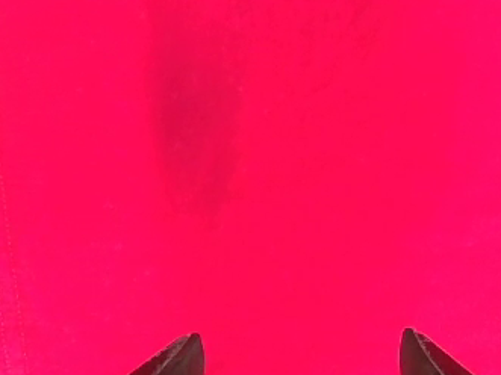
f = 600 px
am I lined up on the crimson cloth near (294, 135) to within 34 millimeters
(yes/no) Answer: Yes.
At what distance from the camera does the crimson cloth appear? Answer: 231 millimeters.
